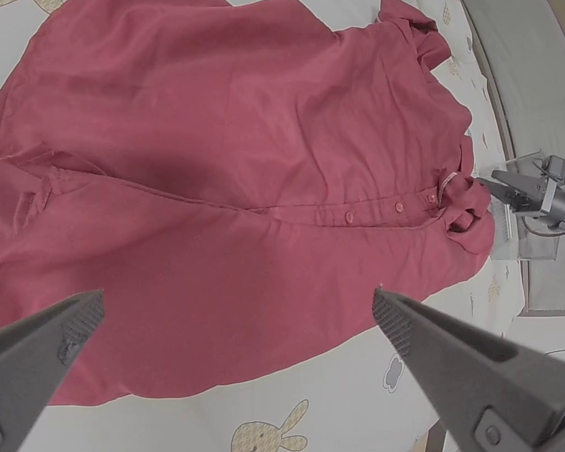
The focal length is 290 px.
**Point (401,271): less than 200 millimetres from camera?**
No

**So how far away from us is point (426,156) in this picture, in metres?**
0.409 metres from the camera.

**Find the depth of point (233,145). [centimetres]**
19.4 centimetres, roughly.

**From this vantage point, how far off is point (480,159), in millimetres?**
Depth: 628 millimetres.

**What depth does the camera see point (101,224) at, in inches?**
It's roughly 5.3 inches from the lens.

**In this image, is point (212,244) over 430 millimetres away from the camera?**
No

